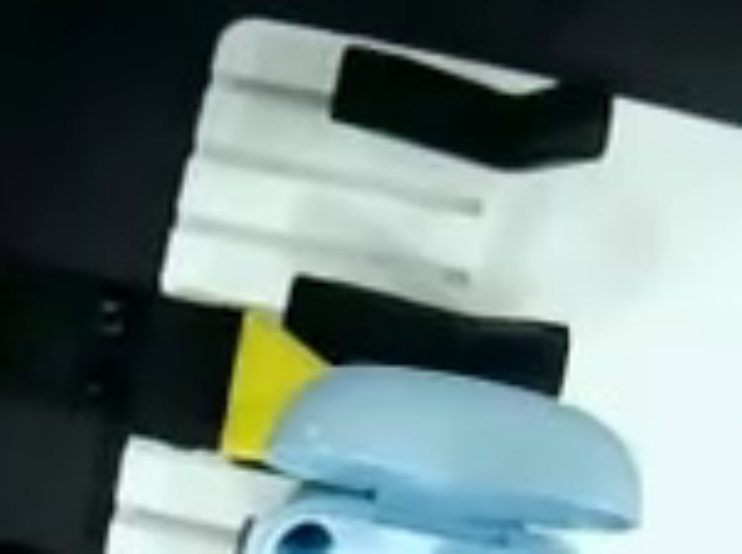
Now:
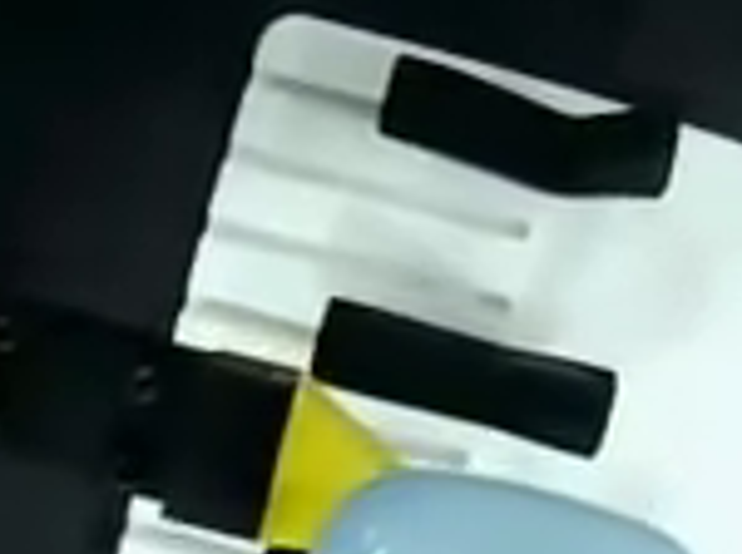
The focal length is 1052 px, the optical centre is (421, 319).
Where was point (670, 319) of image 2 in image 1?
[623, 280]
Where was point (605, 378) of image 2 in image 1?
[558, 332]
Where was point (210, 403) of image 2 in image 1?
[170, 332]
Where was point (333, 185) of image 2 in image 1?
[294, 175]
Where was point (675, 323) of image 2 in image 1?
[628, 284]
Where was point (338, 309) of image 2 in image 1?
[302, 284]
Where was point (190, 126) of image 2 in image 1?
[154, 123]
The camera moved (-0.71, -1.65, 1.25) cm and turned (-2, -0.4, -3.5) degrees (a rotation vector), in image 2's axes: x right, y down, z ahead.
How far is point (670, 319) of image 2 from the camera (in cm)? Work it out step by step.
Match in image 1: (623, 280)
Lens distortion: small
Without the rotation = (623, 280) rotated by (2, 0.4, 3.5) degrees = (634, 256)
Shift in y = 256 - 319 = -63 px
Pixels from centre = 256 - 319 = -63 px
Depth = (focal length · move down - pixels from centre · move ahead) / shift = (1052 · (-1.65) - (-63) · 1.25) / (-63) = (-1735.8 - (-78.75)) / (-63) = -1657.05 / (-63) = 26.3 cm
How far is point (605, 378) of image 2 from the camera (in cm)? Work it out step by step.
Match in image 1: (558, 332)
Lens distortion: small
Without the rotation = (558, 332) rotated by (2, 0.4, 3.5) degrees = (566, 304)
Shift in y = 304 - 378 = -74 px
Pixels from centre = 304 - 319 = -15 px
Depth = (focal length · move down - pixels from centre · move ahead) / shift = (1052 · (-1.65) - (-15) · 1.25) / (-74) = (-1735.8 - (-18.75)) / (-74) = -1717.05 / (-74) = 23.2 cm
